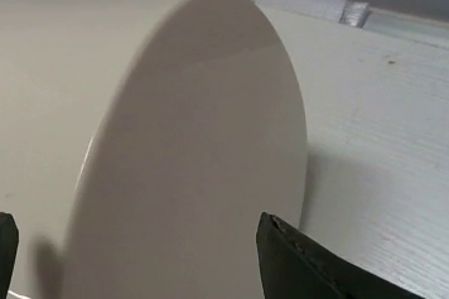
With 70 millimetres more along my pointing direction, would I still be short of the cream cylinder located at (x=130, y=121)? no
